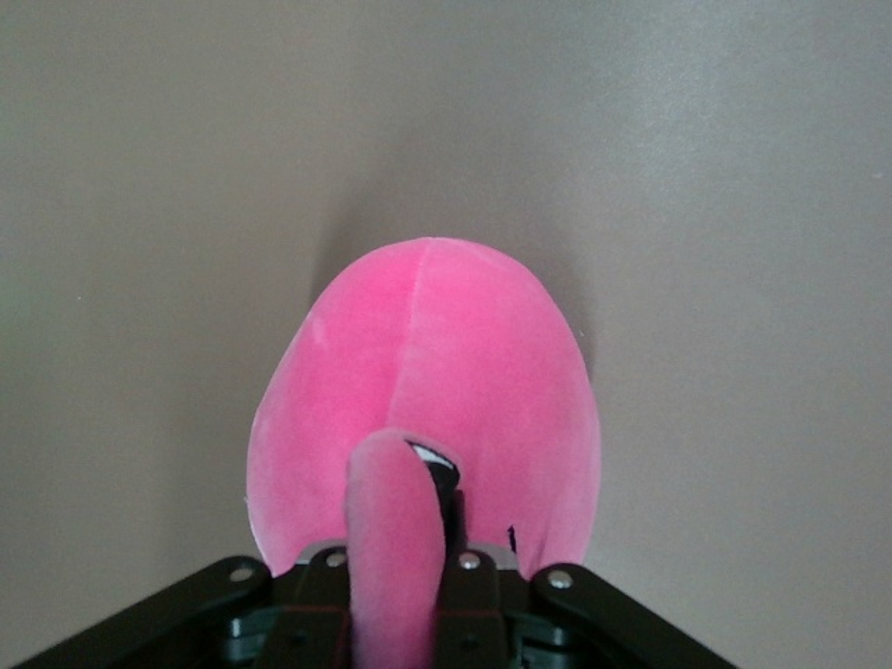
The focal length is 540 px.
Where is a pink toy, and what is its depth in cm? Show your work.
Position in the image: (435, 344)
Opposite edges: (262, 551), (573, 339)
Apparent size = √((573 - 262)² + (551 - 339)²) = 376 px
True size ≈ 13.5 cm
Depth = focal length · true size / apparent size = 540 · 13.5 / 376 = 19.4 cm
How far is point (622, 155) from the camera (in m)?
0.26
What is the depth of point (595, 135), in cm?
25.9
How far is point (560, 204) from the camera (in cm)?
26.7
